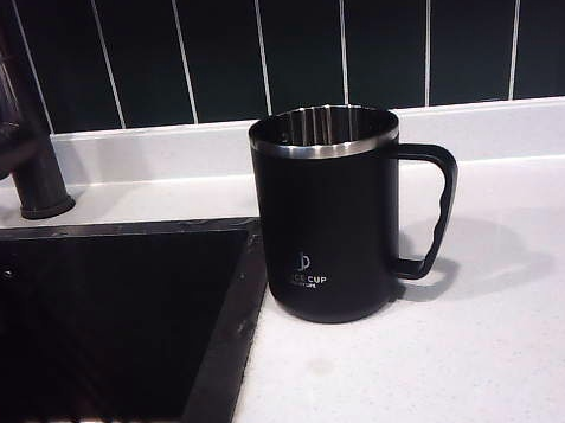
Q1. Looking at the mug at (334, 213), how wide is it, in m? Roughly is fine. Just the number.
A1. 0.11

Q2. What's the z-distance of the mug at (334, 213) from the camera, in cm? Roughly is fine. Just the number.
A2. 28

